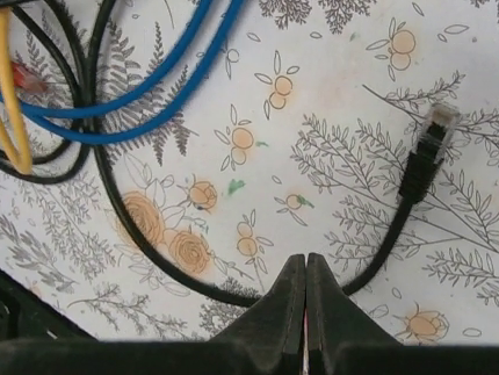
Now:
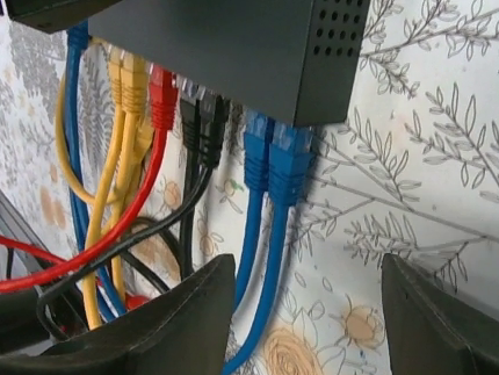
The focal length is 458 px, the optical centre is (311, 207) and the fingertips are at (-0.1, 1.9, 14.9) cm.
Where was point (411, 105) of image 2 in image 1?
out of view
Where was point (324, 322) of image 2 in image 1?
[386, 320]
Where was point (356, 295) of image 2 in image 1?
[426, 303]
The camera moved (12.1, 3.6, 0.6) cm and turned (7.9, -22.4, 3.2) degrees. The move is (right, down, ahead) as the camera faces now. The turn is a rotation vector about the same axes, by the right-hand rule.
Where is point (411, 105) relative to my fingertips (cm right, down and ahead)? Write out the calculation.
In image 1: out of view, so can't triangulate
Depth: about 13.8 cm
Right of the camera = (x - centre x) * depth / focal length = (411 - 311) * 13.8 / 458 = 3.0 cm
Down from the camera = (y - centre y) * depth / focal length = (105 - 207) * 13.8 / 458 = -3.1 cm
Offset = (right, down, depth) - fingertips = (3.0, -3.1, 13.8) - (-0.1, 1.9, 14.9) = (3.1, -5.0, -1.1) cm
Is that point where the fingertips would close? no
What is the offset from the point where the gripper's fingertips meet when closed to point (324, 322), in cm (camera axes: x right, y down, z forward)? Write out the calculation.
In image 1: (386, 320)
Lens distortion: small
Without the rotation = (386, 320) rotated by (-7.9, 22.4, -3.2) degrees = (614, 405)
Disparity in x = 614 - 324 = 290 px
Pixels from centre = 614 - 311 = 303 px
Depth = (focal length * move right - pixels from centre * move ahead) / disparity = (458 * 12.1 - 303 * 0.6) / 290 = (5541.8 - 181.8) / 290 = 5360 / 290 = 18.5 cm
Right of the camera = (x - centre x) * depth / focal length = (324 - 311) * 18.5 / 458 = 0.5 cm
Down from the camera = (y - centre y) * depth / focal length = (322 - 207) * 18.5 / 458 = 4.6 cm
Offset = (right, down, depth) - fingertips = (0.5, 4.6, 18.5) - (-0.1, 1.9, 14.9) = (0.6, 2.7, 3.6) cm
Is that point where the fingertips would close? no
